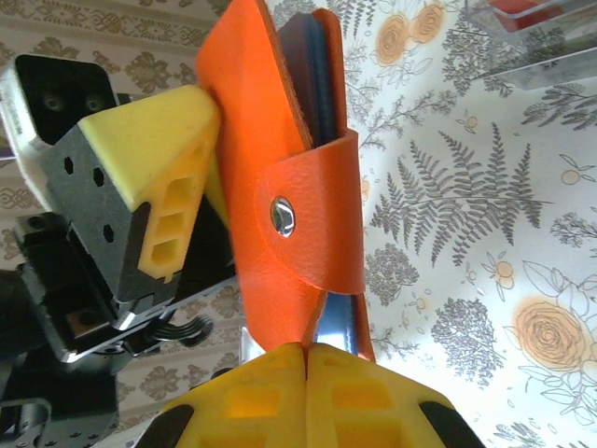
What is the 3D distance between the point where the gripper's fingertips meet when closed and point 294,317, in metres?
0.013

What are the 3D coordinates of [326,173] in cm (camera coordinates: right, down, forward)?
(0.6, -1.1, 8.0)

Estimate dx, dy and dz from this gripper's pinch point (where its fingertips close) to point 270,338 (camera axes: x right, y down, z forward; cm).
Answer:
(-1.1, 0.2, 2.5)

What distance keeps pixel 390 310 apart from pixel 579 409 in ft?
0.505

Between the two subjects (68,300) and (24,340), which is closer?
(68,300)

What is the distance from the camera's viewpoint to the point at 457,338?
0.872 feet

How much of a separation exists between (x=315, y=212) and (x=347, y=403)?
0.133 ft

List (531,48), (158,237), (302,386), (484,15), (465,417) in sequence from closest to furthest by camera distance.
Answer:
1. (302,386)
2. (158,237)
3. (531,48)
4. (484,15)
5. (465,417)

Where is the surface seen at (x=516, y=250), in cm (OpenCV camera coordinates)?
(13.3, 1.7, 22.3)

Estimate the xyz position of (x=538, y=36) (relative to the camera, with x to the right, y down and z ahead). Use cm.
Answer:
(13.5, -10.6, 20.5)

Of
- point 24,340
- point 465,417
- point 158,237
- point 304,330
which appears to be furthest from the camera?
point 465,417

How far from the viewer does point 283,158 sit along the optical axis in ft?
0.295

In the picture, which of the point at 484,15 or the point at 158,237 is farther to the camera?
the point at 484,15

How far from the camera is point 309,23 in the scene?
0.088m

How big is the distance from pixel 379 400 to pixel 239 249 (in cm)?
7.1

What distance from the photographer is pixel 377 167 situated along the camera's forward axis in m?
0.337

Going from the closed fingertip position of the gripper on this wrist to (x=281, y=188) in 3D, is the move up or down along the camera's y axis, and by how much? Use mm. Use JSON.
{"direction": "up", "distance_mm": 44}

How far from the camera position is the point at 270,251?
105 mm

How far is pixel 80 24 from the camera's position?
22.28 inches

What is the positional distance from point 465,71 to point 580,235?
130 mm

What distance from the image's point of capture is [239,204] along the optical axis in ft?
0.381

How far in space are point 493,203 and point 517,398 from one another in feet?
0.406

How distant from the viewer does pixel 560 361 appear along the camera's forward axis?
20.4cm

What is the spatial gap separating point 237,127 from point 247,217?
2.7 cm

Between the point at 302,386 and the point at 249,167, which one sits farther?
the point at 249,167

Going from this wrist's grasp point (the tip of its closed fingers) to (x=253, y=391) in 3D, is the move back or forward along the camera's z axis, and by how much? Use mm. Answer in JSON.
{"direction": "back", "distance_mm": 23}

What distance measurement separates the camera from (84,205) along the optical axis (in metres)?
0.118
